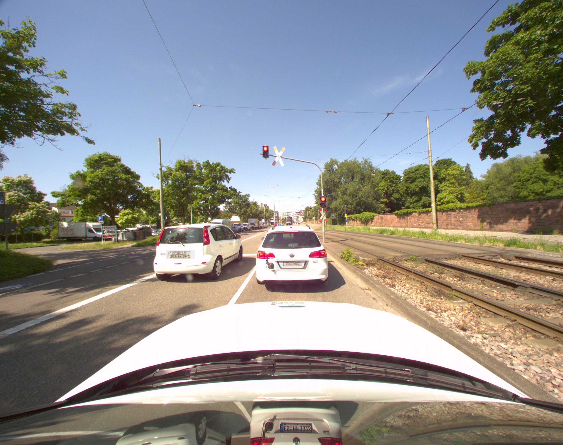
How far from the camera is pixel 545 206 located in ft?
38.9

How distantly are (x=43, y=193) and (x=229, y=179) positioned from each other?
25.9 m

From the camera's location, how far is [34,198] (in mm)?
29336

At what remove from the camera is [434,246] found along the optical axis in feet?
32.2

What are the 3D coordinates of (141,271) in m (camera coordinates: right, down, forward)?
(-4.75, 1.66, 6.98)

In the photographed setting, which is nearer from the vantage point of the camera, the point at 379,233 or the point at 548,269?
the point at 548,269

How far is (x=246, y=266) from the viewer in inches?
288

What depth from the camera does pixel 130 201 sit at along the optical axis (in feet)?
84.8

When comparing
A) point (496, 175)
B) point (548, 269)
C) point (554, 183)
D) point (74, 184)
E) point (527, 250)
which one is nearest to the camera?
point (548, 269)

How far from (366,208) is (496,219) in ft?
128

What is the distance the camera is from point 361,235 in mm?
19213

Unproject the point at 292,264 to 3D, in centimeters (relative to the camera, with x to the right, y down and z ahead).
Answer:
(17, 95, 468)

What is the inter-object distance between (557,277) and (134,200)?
110 ft

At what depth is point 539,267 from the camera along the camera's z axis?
6.17 metres

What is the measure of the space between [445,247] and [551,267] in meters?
3.42

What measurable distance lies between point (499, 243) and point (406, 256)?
452 centimetres

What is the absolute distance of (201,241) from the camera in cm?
554

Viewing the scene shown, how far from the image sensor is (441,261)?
260 inches

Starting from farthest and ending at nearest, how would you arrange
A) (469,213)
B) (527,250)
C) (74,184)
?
(74,184), (469,213), (527,250)

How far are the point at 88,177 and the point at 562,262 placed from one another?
1200 inches

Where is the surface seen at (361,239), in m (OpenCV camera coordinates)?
(5.51, 1.27, 15.18)

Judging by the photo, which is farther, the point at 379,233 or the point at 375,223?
the point at 375,223

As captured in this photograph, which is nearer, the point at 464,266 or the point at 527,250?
the point at 464,266
